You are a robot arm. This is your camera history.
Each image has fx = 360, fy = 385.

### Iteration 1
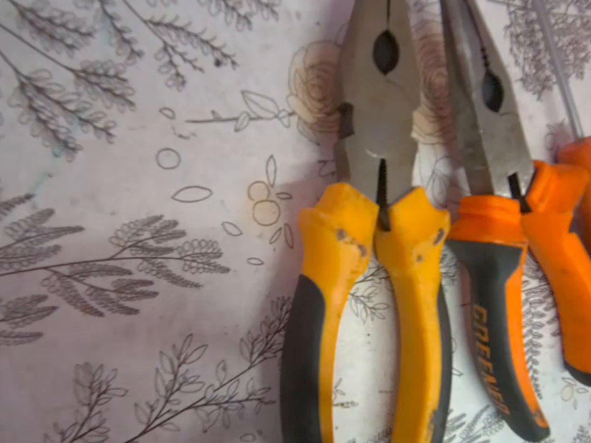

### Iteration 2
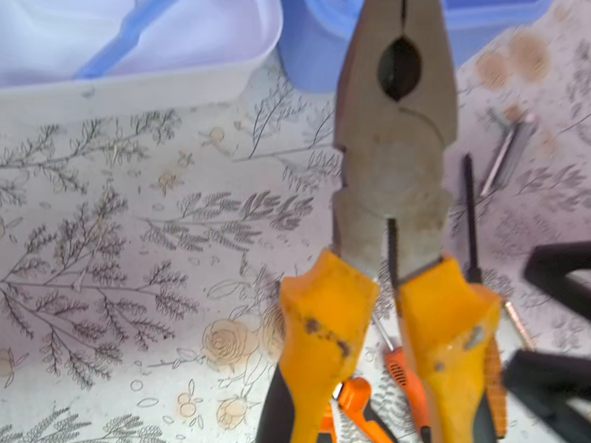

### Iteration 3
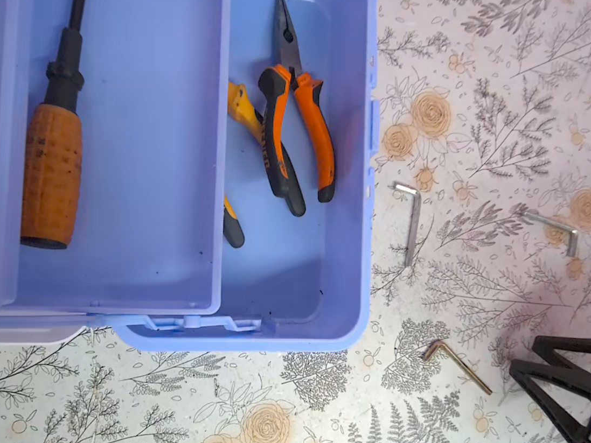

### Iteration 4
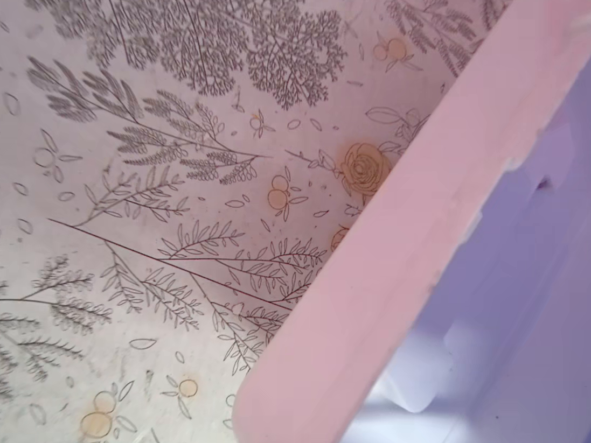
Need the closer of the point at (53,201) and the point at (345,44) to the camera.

the point at (53,201)

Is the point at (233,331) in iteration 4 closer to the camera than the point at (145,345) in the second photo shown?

yes

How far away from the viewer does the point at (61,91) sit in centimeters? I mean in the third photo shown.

around 18.5 cm

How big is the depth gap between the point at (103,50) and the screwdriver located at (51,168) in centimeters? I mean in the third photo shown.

around 3.6 cm

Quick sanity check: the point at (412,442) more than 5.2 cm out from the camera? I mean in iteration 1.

yes

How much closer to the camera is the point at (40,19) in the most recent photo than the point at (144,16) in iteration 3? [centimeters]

4.9 cm

